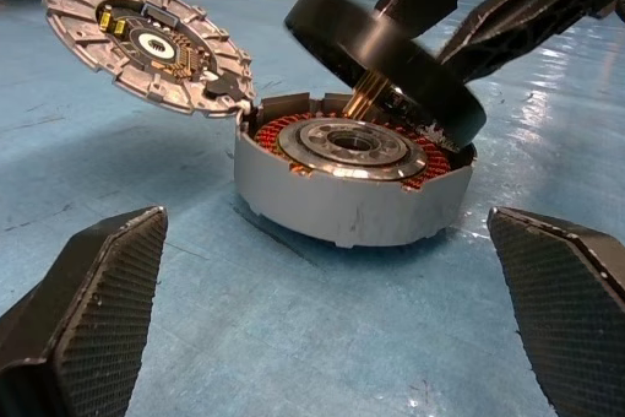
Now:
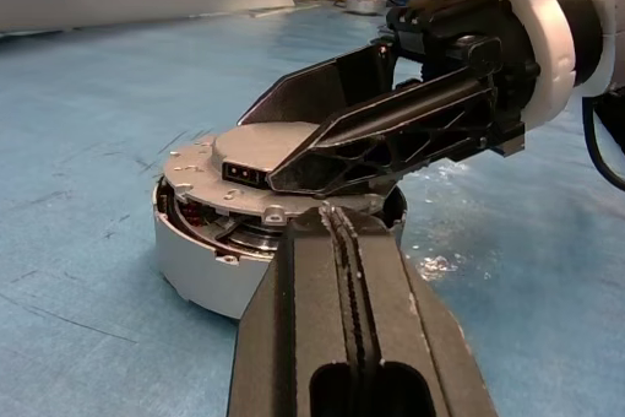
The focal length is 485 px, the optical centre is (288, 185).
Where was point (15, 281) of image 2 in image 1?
[101, 198]
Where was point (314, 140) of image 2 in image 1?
moved
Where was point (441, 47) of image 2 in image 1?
moved
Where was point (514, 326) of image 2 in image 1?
hidden
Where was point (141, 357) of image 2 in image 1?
[212, 272]
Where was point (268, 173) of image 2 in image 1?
moved
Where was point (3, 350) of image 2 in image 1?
hidden
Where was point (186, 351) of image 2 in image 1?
[253, 271]
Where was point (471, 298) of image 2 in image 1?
hidden
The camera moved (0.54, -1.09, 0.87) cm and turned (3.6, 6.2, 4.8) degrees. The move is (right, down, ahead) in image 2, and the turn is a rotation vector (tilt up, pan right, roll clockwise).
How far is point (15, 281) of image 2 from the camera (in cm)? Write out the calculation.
Match in image 1: (101, 198)
Lens distortion: small
Corrected for the turn = (101, 198) rotated by (-3.6, -6.2, -4.8) degrees = (40, 249)
Parallax in y = 249 − 281 = -32 px
Pixels from centre = 249 − 185 = 64 px
Depth = (focal length × move down − pixels from centre × move ahead) ÷ parallax = (485 × (-1.09) − 64 × 0.87) ÷ (-32) = (-528.65 − 55.68) ÷ (-32) = -584.33 ÷ (-32) = 18.3 cm
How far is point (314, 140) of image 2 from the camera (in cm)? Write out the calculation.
Match in image 1: it moved, so can't triangulate
Estimated depth ≈ 14.3 cm
